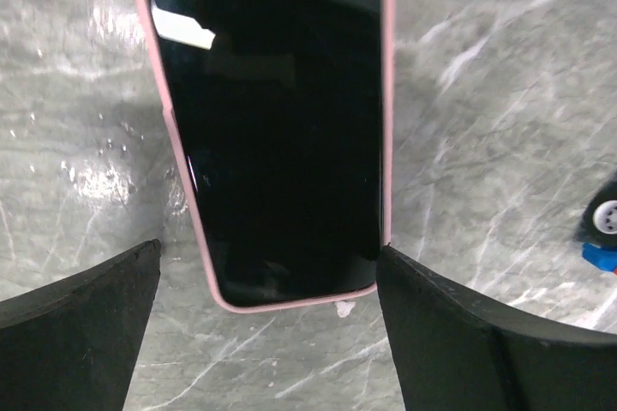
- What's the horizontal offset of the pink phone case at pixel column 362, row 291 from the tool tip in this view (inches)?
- 1.7 in to the right to line up with the pink phone case at pixel column 362, row 291.
